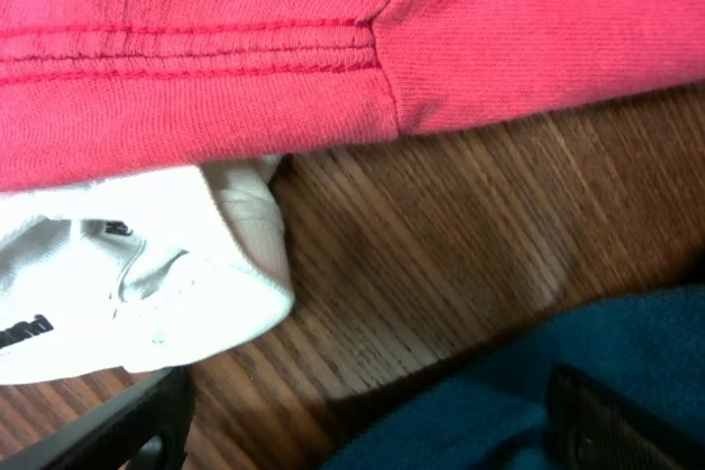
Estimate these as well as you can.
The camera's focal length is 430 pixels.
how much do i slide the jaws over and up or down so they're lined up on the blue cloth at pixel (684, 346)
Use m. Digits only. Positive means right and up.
(0.067, 0.012)
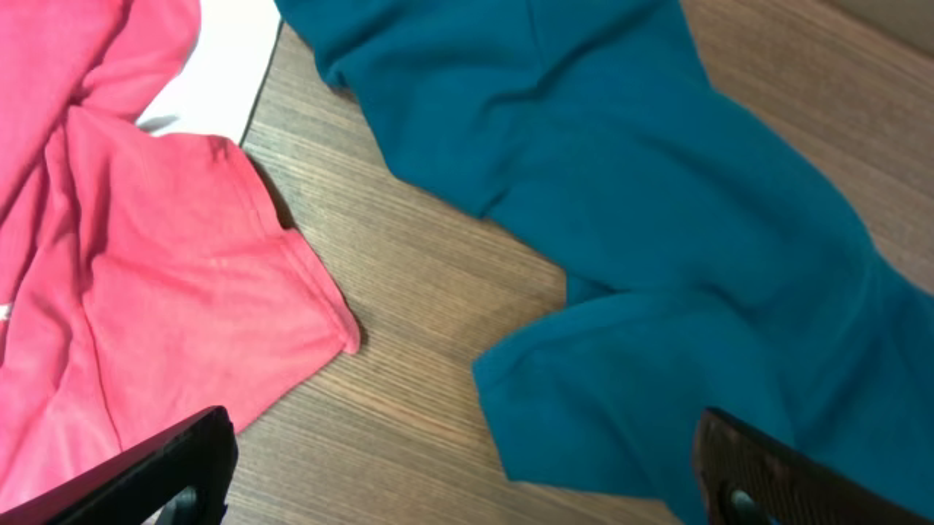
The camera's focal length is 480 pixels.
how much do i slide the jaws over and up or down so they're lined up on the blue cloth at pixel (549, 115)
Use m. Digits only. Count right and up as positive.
(0.051, 0.025)
